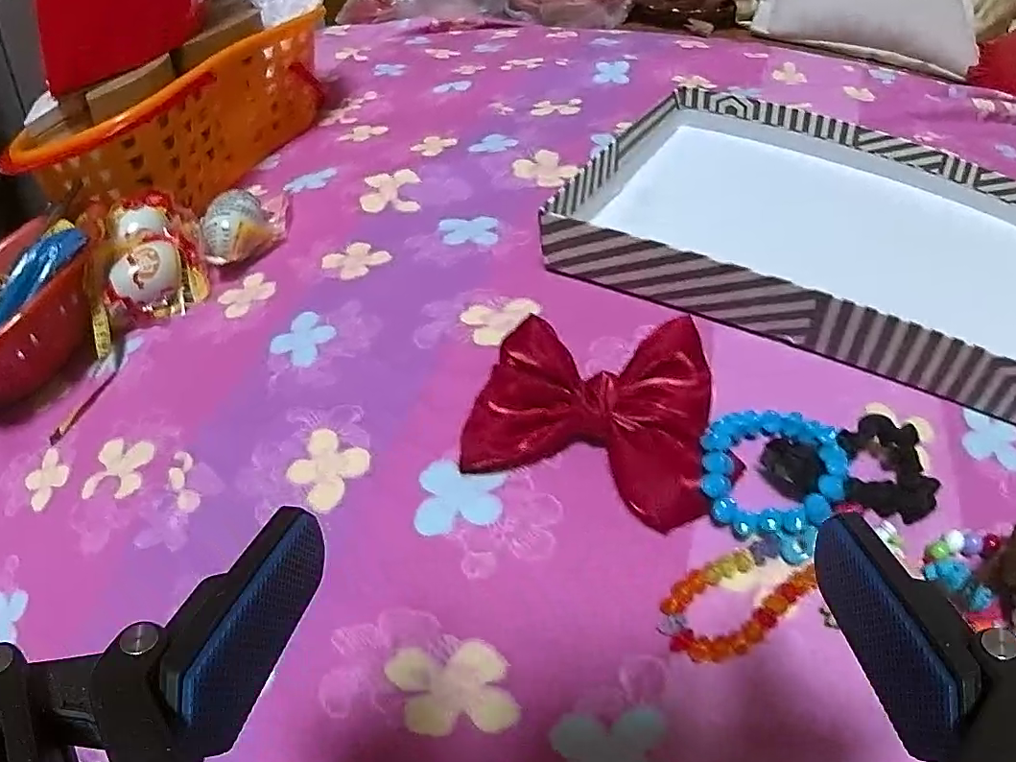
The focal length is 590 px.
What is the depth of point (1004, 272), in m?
0.314
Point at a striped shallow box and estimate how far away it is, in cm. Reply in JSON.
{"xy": [851, 333], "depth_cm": 24.9}
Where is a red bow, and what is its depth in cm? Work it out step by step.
Pixel: (649, 411)
Edge pixels: (467, 418), (707, 425)
Size in pixels = sqrt((707 - 467)^2 + (425 - 418)^2) = 240 px
True size: about 9.5 cm
Distance from the camera = focal length * true size / size in pixels = 590 * 9.5 / 240 = 23.4 cm
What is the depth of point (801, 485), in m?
0.204
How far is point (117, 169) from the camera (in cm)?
31.9
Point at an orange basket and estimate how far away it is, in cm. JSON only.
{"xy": [253, 95], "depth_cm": 42.9}
